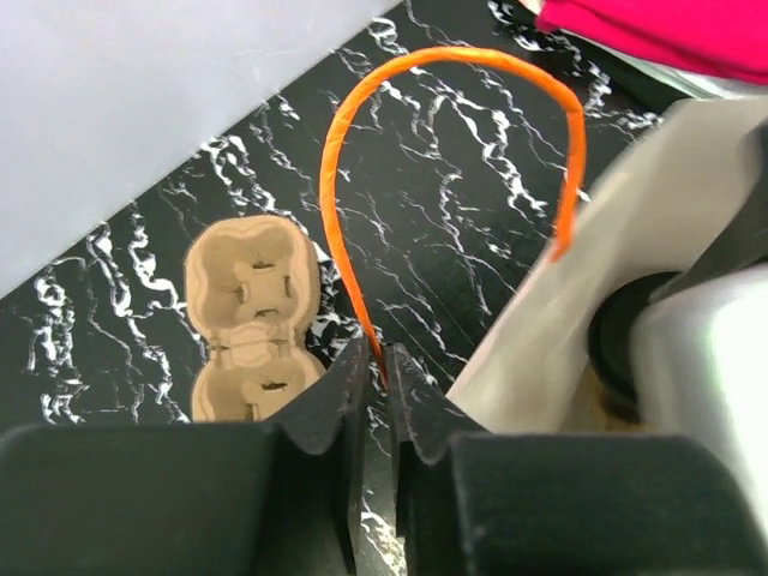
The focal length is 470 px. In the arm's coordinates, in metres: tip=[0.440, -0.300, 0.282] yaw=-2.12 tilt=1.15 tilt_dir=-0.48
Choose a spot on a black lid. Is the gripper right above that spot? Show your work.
Black lid: pixel (612, 323)
Where the gripper would land: (431, 399)
Error right in the picture ≈ 0.117 m
Error up in the picture ≈ 0.037 m
Picture right, in the arm's axes = (cos(yaw), sin(yaw)) = (cos(-2.12), sin(-2.12)) = (-0.522, -0.853)
Picture up, in the arm's axes = (-sin(yaw), cos(yaw)) = (0.853, -0.522)
Move = error right × picture right + error up × picture up = 0.117 × (-0.522, -0.853) + 0.037 × (0.853, -0.522) = (-0.030, -0.119) m
Target = tip + move = (0.440, -0.300) + (-0.030, -0.119) = (0.410, -0.419) m
Distance to move = √((-0.030)² + (-0.119)²) = 0.123 m
Lined up (within 0.02 m)? 0.123 ≥ 0.02, so no
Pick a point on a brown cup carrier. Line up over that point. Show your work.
Brown cup carrier: pixel (252, 267)
Where the gripper would land: (431, 399)
Error right in the picture ≈ -0.159 m
Error up in the picture ≈ 0.116 m
Picture right, in the arm's axes = (cos(yaw), sin(yaw)) = (cos(-2.12), sin(-2.12)) = (-0.522, -0.853)
Picture up, in the arm's axes = (-sin(yaw), cos(yaw)) = (0.853, -0.522)
Move = error right × picture right + error up × picture up = -0.159 × (-0.522, -0.853) + 0.116 × (0.853, -0.522) = (0.182, 0.075) m
Target = tip + move = (0.440, -0.300) + (0.182, 0.075) = (0.622, -0.225) m
Distance to move = √(0.182² + 0.075²) = 0.197 m
Lined up before moving (within 0.02 m)? 0.197 ≥ 0.02, so no
